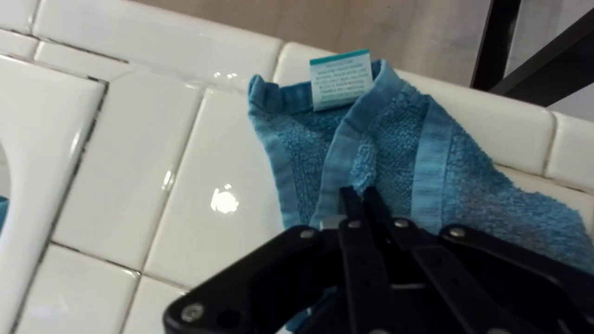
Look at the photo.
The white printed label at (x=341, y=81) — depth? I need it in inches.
approximately 7.1 in

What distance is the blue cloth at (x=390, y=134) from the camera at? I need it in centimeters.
approximately 17.3 cm

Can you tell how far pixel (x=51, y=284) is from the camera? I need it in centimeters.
approximately 18.9 cm

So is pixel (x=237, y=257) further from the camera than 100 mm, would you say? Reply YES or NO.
YES

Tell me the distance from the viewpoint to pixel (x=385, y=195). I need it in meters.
approximately 0.167 m

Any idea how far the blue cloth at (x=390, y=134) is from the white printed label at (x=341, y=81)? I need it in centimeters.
approximately 3.8 cm

